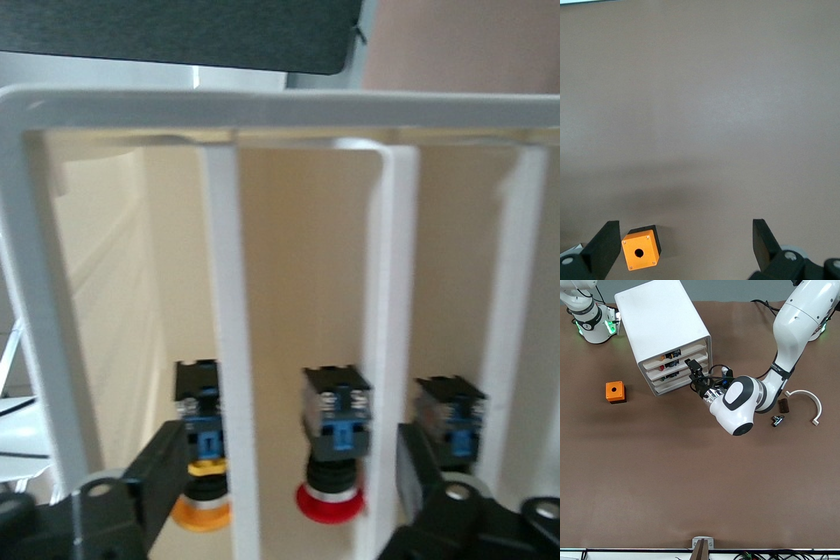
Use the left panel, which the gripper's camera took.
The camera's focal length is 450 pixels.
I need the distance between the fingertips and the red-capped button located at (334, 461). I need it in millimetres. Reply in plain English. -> Looks like 84 mm.
